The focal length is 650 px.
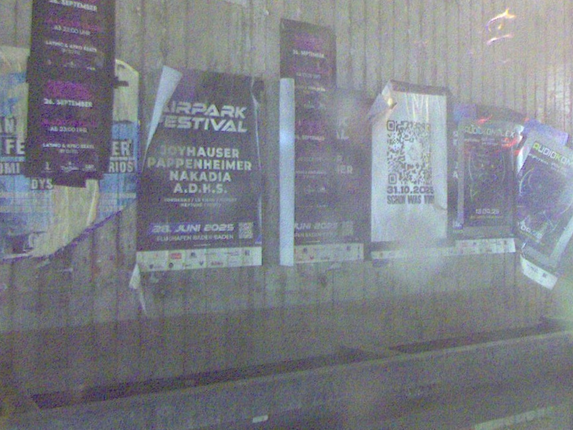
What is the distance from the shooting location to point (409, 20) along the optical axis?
3519 millimetres

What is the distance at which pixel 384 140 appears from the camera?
3.43 meters

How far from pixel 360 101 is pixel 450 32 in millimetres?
792

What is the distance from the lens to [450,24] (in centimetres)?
368

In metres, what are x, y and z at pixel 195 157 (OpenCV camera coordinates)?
(-0.40, -0.24, 2.84)

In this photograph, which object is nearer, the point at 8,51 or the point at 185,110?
the point at 8,51

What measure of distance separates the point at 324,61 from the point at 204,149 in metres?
0.78

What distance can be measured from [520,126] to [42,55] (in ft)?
8.83

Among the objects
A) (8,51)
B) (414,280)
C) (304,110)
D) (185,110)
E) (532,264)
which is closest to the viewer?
(8,51)

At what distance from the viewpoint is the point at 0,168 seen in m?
2.39

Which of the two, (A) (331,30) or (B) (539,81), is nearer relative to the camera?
(A) (331,30)

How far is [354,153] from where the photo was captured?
3288mm

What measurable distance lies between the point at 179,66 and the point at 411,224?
59.3 inches

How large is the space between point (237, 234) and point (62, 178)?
0.80 meters

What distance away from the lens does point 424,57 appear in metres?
3.57

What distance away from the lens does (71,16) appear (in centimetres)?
250

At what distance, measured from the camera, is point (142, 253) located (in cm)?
269

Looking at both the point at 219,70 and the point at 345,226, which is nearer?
the point at 219,70

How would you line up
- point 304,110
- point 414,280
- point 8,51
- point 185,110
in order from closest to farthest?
point 8,51
point 185,110
point 304,110
point 414,280

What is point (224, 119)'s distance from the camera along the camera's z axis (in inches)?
115

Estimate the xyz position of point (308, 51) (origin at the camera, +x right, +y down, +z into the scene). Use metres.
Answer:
(0.11, -0.76, 3.14)

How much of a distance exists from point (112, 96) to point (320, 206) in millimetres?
1129

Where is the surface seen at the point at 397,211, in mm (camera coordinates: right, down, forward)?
(593, -21, 3483)
